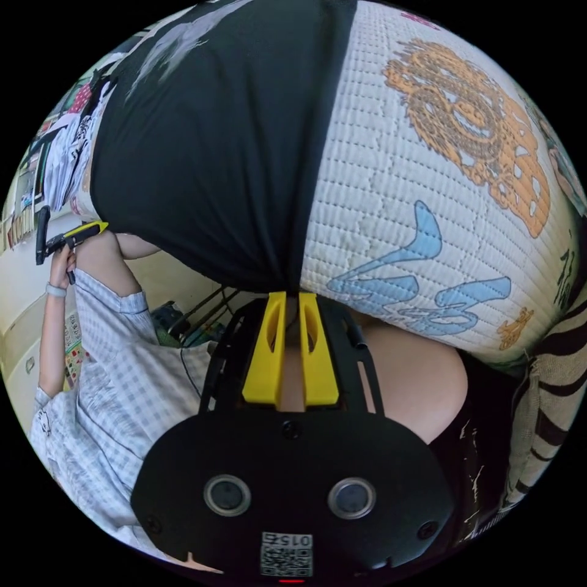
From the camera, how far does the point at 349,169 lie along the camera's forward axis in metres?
0.084

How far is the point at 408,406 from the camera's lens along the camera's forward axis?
104 mm

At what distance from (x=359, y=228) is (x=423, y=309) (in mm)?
82

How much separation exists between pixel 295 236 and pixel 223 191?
0.222 ft

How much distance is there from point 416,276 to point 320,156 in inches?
3.99

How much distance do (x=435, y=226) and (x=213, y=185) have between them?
16.2 cm

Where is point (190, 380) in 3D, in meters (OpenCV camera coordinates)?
(-0.141, 0.110, 0.189)

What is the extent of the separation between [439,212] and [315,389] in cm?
12.1

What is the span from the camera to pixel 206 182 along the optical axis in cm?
11.0

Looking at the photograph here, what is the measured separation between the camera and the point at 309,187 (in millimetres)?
95

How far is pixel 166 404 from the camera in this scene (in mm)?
151

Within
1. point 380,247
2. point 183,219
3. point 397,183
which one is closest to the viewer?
point 397,183

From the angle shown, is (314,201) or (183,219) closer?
(314,201)

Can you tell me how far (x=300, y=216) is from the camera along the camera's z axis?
108 millimetres

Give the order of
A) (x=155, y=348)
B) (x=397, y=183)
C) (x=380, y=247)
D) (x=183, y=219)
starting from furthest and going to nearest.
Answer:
(x=155, y=348)
(x=183, y=219)
(x=380, y=247)
(x=397, y=183)

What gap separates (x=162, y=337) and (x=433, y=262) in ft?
1.490

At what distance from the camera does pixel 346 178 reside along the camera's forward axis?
87mm

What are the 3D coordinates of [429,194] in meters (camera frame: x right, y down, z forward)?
(0.081, -0.062, 0.074)

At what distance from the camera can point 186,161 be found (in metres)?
0.103

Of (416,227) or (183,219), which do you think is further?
(183,219)

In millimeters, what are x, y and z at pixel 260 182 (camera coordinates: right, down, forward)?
(-24, -79, 102)

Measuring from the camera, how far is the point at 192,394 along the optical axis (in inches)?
6.83

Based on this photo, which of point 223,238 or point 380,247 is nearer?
point 380,247
